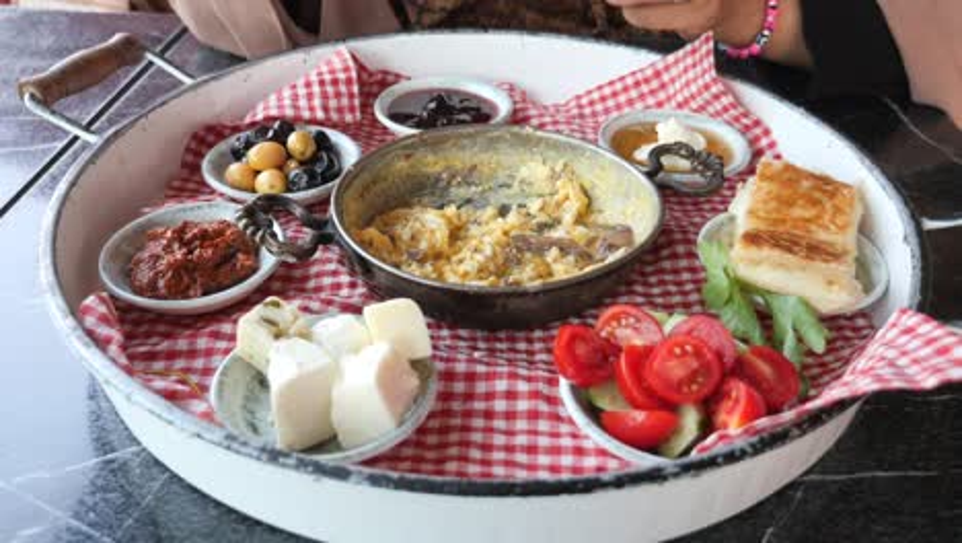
### Is the bowl of white cheese located at (327, 379) set back farther from the camera than the bowl of green olive located at (280, 161)?
No

### Is the small ceramic bowl located at (257, 418) set back farther from the camera than pixel (151, 153)?
No

### Is the green leaf garnish located at (745, 315) set back farther from the camera than pixel (936, 68)?
No

